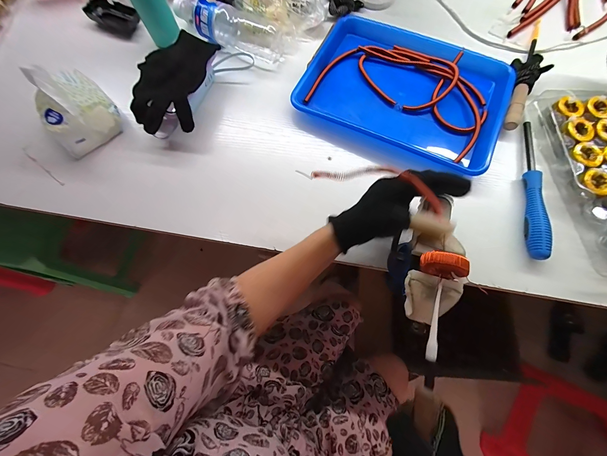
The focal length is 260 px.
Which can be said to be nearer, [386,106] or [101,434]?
[101,434]

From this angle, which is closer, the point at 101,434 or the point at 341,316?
the point at 101,434

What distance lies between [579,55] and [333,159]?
1.717 feet

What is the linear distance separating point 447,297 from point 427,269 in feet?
0.119

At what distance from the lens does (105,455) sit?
137 millimetres

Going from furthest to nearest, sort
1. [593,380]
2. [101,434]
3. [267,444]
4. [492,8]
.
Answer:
[593,380], [492,8], [267,444], [101,434]

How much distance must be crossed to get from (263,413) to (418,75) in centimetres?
62.3

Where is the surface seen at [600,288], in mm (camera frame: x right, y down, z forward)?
(412, 83, 358)

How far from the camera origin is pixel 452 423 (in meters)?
0.240

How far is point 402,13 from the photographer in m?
0.557

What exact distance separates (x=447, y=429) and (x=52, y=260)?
1.237 metres

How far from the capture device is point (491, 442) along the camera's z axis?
0.891 m

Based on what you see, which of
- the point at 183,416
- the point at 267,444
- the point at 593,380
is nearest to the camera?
the point at 183,416

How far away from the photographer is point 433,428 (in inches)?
9.25

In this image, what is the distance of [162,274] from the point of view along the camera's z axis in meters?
1.099

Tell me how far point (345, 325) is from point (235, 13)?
66.3 centimetres

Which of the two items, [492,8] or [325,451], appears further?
[492,8]

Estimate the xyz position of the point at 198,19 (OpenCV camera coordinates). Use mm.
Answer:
(-199, -394, 489)

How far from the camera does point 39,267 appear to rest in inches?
29.74

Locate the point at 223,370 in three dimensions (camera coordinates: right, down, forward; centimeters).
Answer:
(-8.5, 15.0, 27.2)

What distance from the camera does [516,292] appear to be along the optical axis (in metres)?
0.356

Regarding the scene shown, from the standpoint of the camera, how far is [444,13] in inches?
21.27

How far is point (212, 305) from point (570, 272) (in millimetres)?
478
